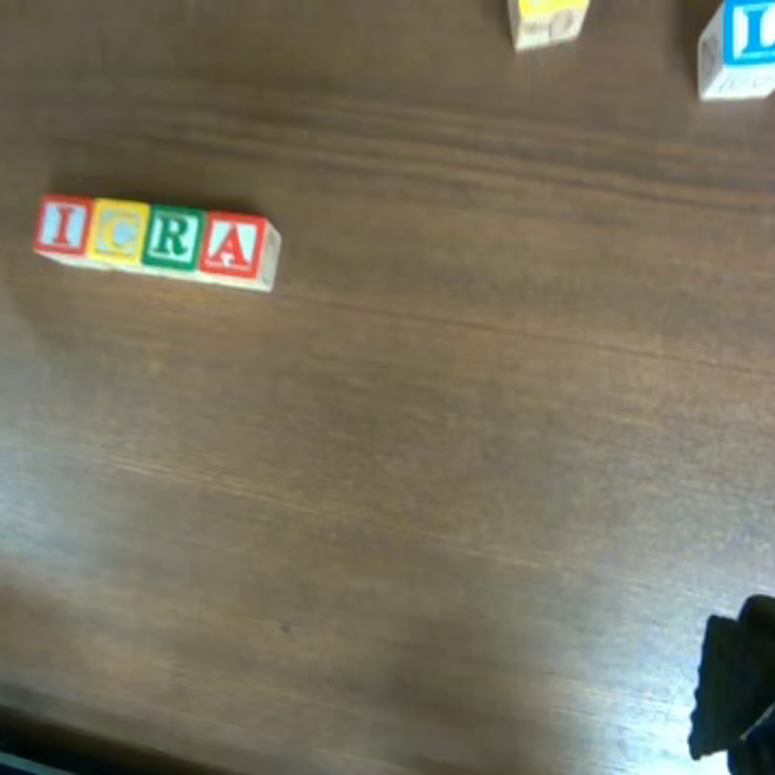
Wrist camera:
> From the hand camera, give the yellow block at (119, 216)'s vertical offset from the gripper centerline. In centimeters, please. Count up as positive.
0.3
